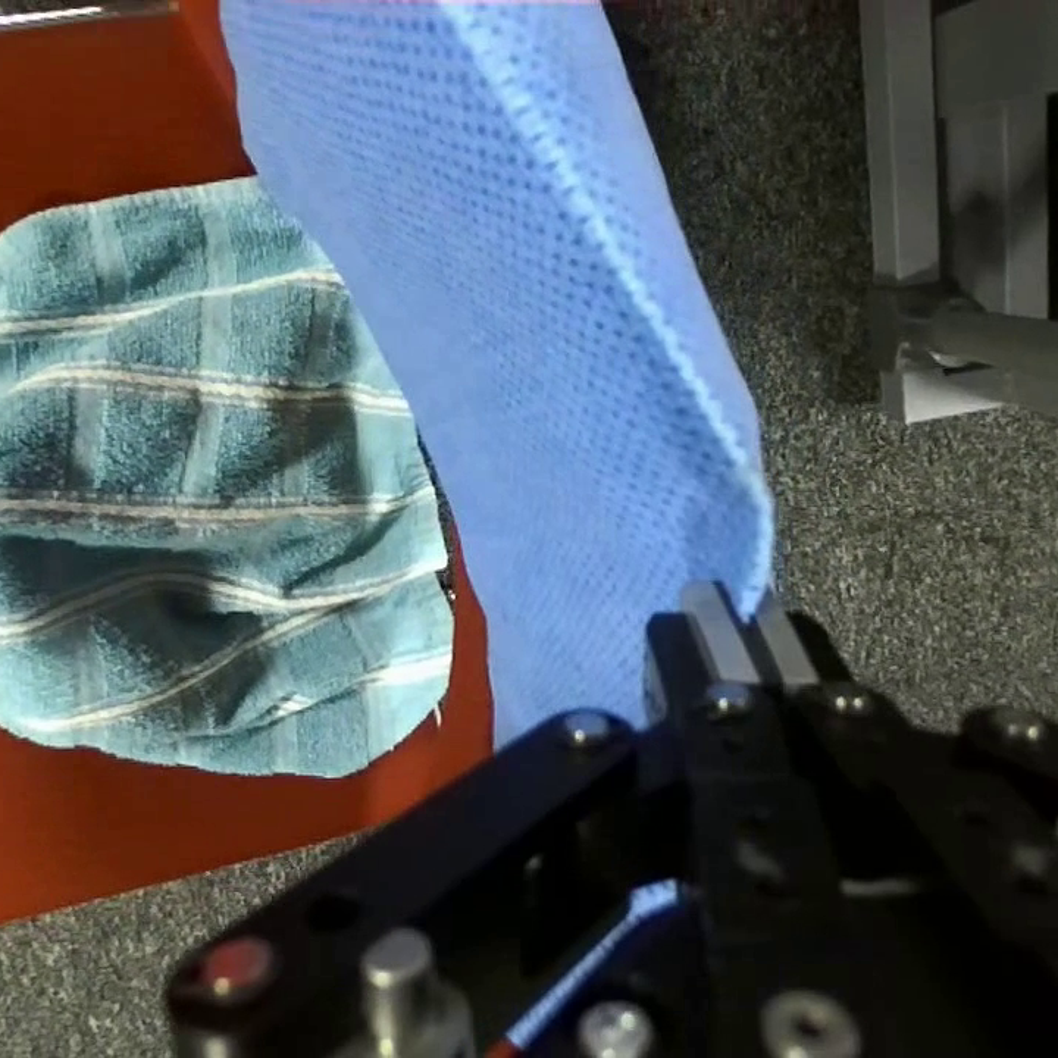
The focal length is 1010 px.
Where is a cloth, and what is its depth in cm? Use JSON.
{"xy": [168, 545], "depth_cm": 46.1}
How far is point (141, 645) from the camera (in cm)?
47.0
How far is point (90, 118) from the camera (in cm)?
45.6
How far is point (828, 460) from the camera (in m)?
1.016
